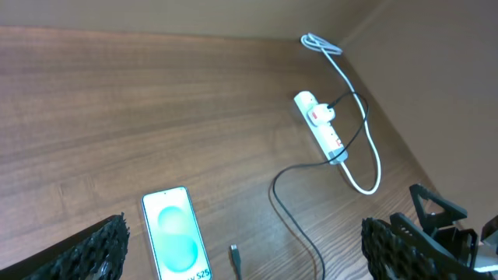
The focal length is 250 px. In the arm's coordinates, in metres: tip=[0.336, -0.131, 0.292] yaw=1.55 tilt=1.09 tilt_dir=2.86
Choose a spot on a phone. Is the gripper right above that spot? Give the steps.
Phone: pixel (179, 250)
Spot straight below the gripper: (139, 279)
Error right in the image ≈ 0.044 m
Error up in the image ≈ 0.040 m
Image right, in the arm's axes = (cos(yaw), sin(yaw)) = (cos(1.55), sin(1.55)) = (0.021, 1.000)
Image up, in the arm's axes = (-sin(yaw), cos(yaw)) = (-1.000, 0.021)
Move = error right × image right + error up × image up = 0.044 × (0.021, 1.000) + 0.040 × (-1.000, 0.021) = (-0.039, 0.045) m
New position = tip + move = (0.336, -0.131) + (-0.039, 0.045) = (0.297, -0.086) m
Length of the move = √((-0.039)² + 0.045²) = 0.060 m
Lined up (within 0.02 m)? 0.060 ≥ 0.02, so no
